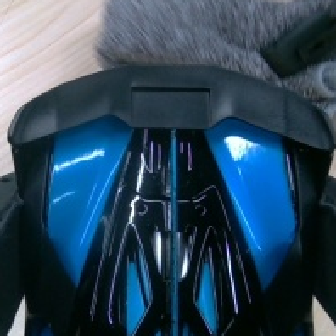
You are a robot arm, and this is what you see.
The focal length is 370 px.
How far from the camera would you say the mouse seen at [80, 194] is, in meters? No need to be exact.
0.07 meters

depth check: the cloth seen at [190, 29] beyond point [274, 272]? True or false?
true

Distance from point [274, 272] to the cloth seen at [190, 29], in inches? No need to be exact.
7 inches

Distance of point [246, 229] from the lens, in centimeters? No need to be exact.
8 centimeters

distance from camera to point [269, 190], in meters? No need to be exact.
0.08 meters

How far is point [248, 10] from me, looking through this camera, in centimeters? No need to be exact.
22 centimeters

